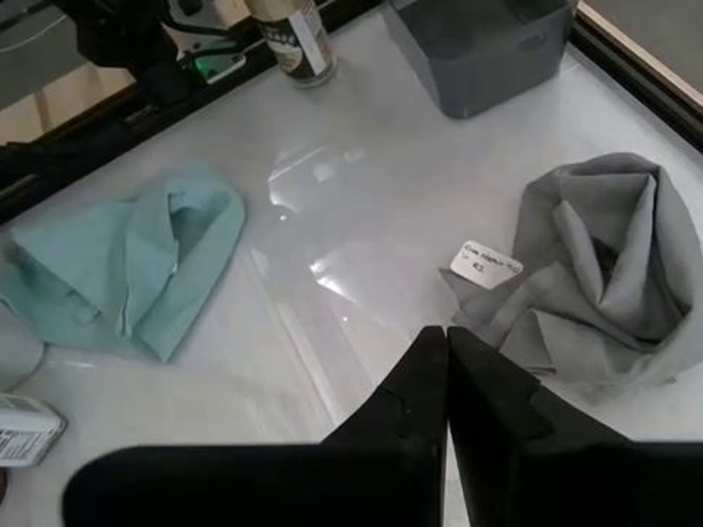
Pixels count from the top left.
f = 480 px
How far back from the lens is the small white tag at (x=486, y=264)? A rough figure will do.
14 inches
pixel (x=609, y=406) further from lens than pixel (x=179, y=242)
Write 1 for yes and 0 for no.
0
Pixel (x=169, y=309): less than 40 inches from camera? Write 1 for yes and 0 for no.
1
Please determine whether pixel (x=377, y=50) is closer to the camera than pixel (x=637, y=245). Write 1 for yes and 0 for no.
0
